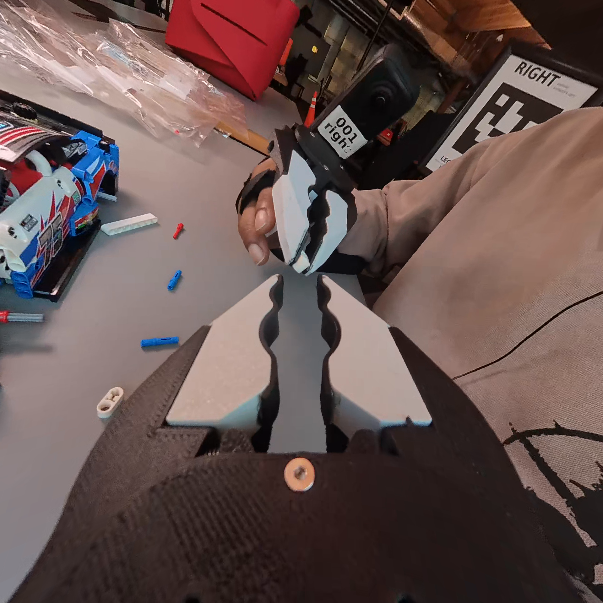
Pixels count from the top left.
As the crow flies, the short white link at x=110, y=397 to the long white beam at x=128, y=224 is 173 mm.
The red box at x=231, y=39 lies at roughly 722 mm from the camera.
The distance from the camera to the surface at x=294, y=314 exceeds that to the surface at x=373, y=330 by 187 mm.
The surface at x=85, y=317 is at a depth of 176 mm.
The distance separating the red box at x=231, y=39 and the red pin at x=177, y=230 is roughly 808 mm.
